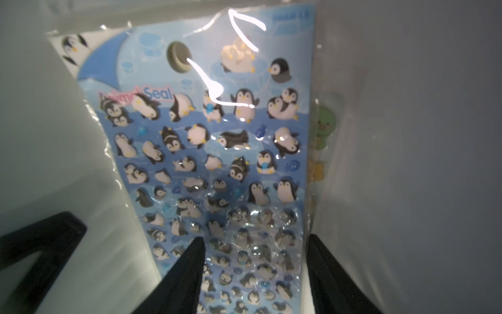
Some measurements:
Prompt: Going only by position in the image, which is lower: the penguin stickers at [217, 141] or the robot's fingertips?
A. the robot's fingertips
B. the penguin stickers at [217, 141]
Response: A. the robot's fingertips

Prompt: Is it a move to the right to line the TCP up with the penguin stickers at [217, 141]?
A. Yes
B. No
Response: B. No

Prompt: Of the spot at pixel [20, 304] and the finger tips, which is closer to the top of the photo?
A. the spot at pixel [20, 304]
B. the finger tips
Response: B. the finger tips

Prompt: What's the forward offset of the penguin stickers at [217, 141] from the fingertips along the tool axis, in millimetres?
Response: 9 millimetres

